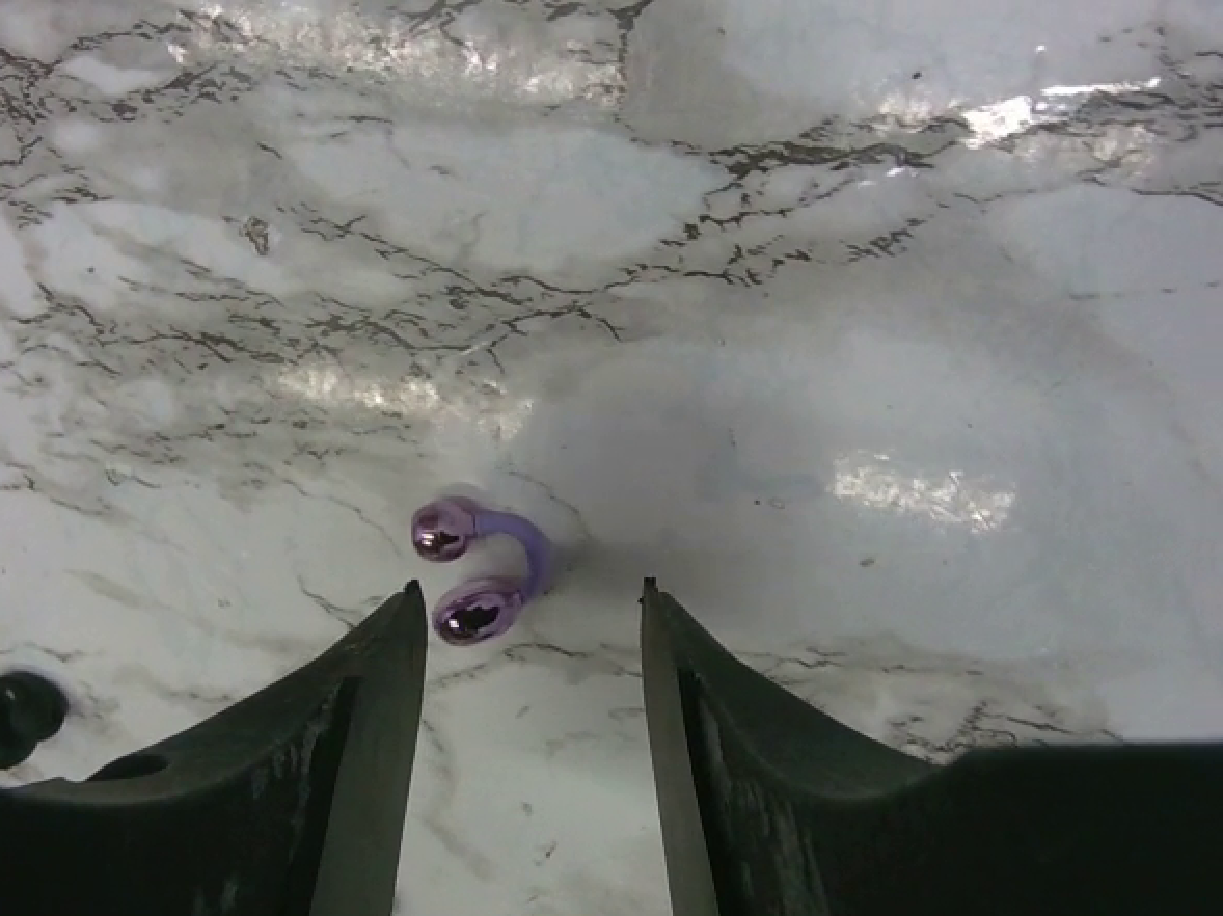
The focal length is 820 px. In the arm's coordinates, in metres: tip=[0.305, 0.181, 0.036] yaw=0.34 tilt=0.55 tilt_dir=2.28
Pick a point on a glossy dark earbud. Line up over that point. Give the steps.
Glossy dark earbud: at (482, 607)
Spot straight below the gripper: (559, 557)
Offset right in the picture ≈ -0.013 m
Offset up in the picture ≈ -0.008 m
Picture right, in the arm's axes = (cos(yaw), sin(yaw)) = (cos(0.34), sin(0.34)) = (0.943, 0.333)
Picture up, in the arm's axes = (-sin(yaw), cos(yaw)) = (-0.333, 0.943)
Move = offset right × picture right + offset up × picture up = -0.013 × (0.943, 0.333) + (-0.008) × (-0.333, 0.943) = (-0.010, -0.012) m
New position = tip + move = (0.305, 0.181) + (-0.010, -0.012) = (0.295, 0.169) m
Distance to move = √((-0.010)² + (-0.012)²) = 0.016 m
Lined up to begin with (within 0.02 m)? 0.016 < 0.02, so yes
